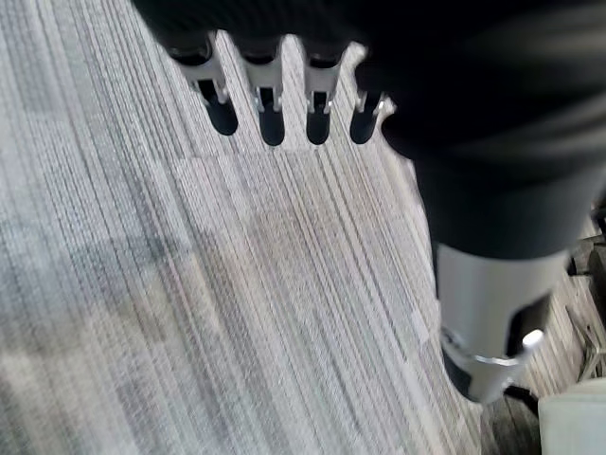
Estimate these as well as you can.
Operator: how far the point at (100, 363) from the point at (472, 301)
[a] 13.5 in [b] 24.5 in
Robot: a
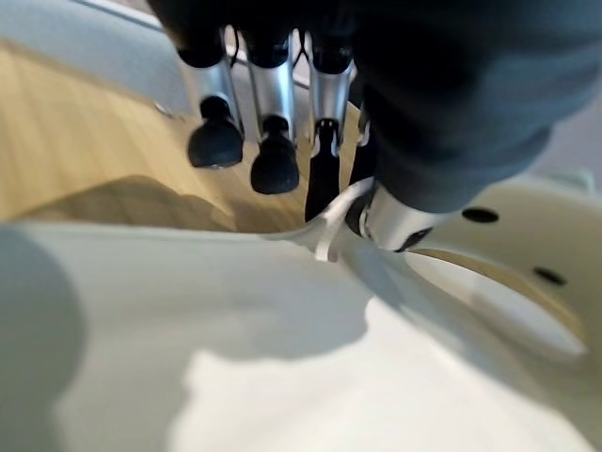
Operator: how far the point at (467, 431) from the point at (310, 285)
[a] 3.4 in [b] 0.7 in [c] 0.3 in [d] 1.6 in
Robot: a
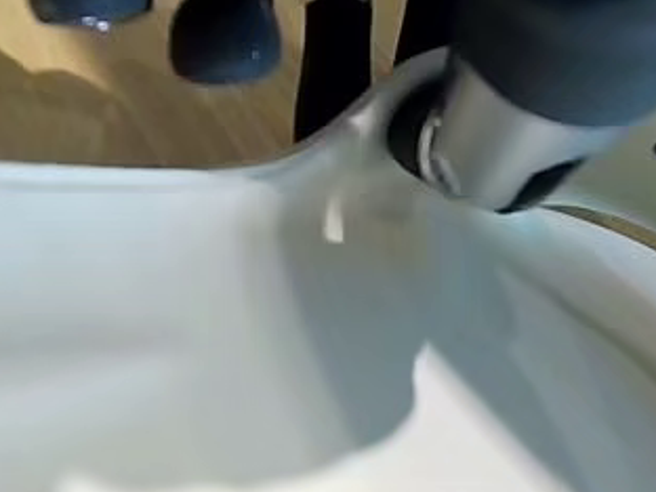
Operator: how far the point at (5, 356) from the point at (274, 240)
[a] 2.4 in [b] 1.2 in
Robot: a
